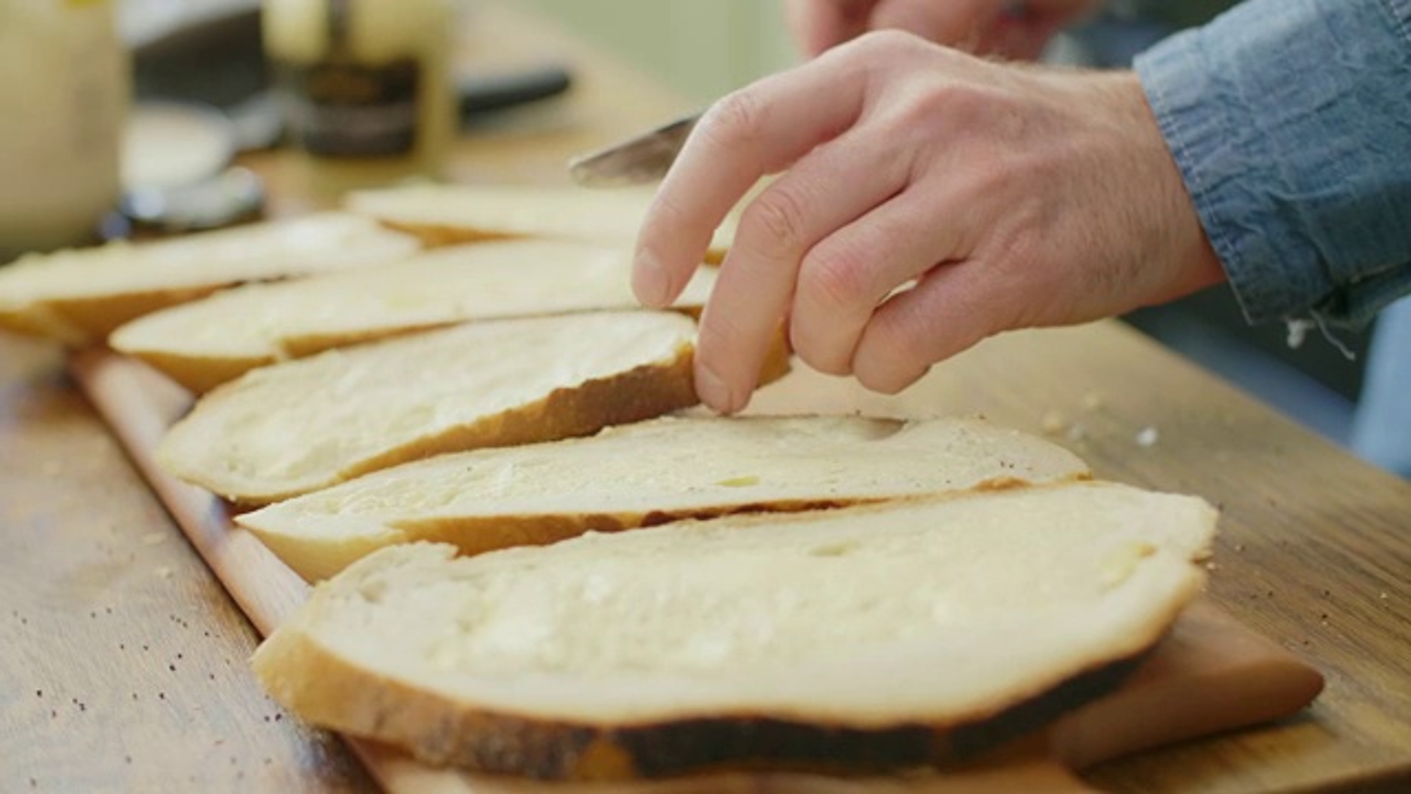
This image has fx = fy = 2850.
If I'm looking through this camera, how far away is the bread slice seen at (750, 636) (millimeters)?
around 607 millimeters
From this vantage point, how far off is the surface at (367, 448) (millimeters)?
around 724 millimeters
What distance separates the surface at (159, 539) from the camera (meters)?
around 0.74 meters
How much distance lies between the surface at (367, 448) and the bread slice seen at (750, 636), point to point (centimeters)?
around 16 centimeters
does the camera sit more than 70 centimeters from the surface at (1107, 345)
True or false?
true
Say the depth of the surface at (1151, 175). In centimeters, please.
around 72 centimeters
